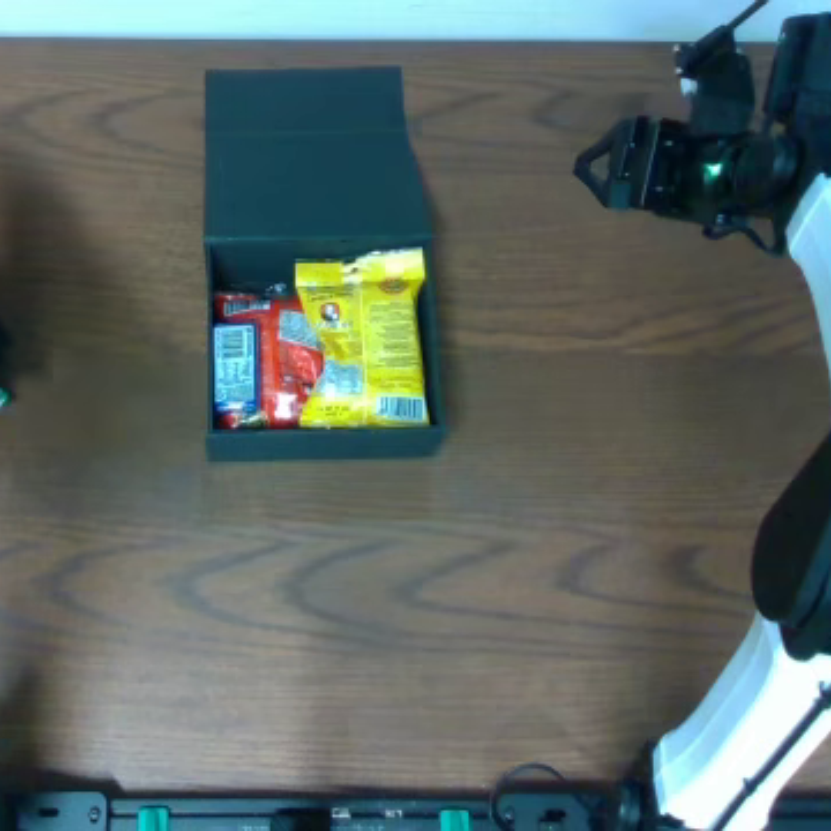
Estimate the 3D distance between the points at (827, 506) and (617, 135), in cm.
38.9
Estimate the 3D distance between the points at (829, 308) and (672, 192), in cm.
22.6
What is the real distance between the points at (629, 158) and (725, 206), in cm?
8.0
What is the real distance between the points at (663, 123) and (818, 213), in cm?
19.1
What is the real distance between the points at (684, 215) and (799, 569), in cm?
35.5
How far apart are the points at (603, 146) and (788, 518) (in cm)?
38.5
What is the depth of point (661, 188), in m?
0.765
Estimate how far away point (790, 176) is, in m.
0.620
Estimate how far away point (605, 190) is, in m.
0.790
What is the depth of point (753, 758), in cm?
60.4
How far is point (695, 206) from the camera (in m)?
0.761
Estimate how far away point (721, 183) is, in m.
0.727
